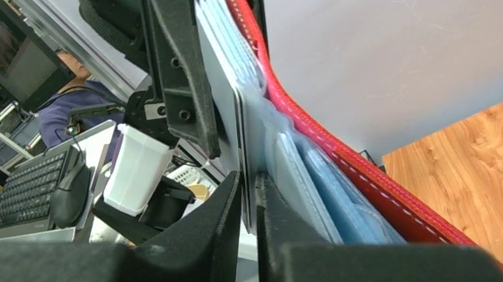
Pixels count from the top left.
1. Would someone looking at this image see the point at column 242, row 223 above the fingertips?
No.
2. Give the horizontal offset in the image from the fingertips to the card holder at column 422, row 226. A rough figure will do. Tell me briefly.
My estimate is 2 inches to the right.
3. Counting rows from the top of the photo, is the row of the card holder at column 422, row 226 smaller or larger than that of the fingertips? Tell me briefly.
The row number is larger for the card holder at column 422, row 226.
